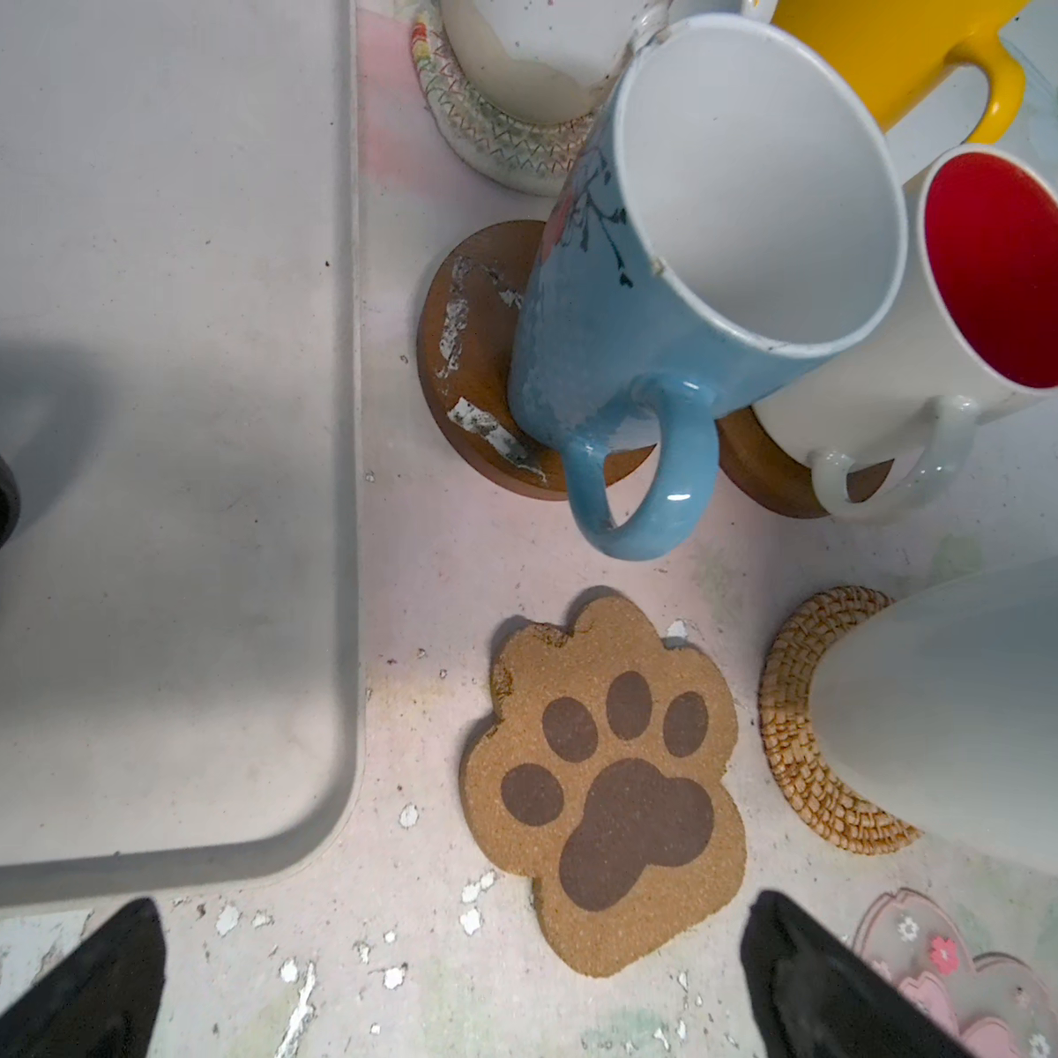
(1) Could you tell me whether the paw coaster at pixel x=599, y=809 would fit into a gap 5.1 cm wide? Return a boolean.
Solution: False
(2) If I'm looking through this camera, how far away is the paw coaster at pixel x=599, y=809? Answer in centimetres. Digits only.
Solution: 22.2
